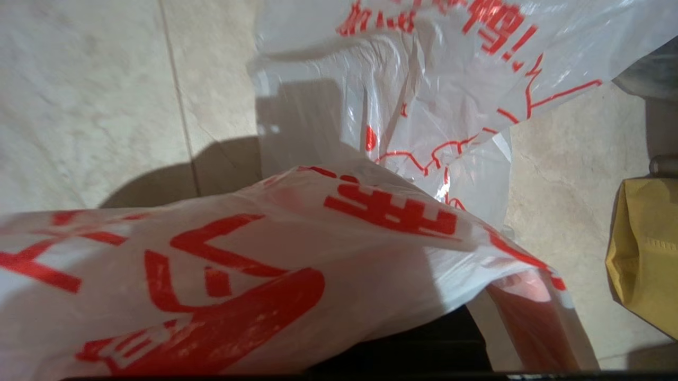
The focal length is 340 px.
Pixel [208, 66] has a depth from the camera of thirty-three centimetres.
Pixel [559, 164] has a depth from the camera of thirty-eight centimetres.
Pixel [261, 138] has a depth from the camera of thirty-three centimetres.
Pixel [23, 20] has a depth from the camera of thirty centimetres.
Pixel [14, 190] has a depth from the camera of thirty-two centimetres.
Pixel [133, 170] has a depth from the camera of thirty-three centimetres.
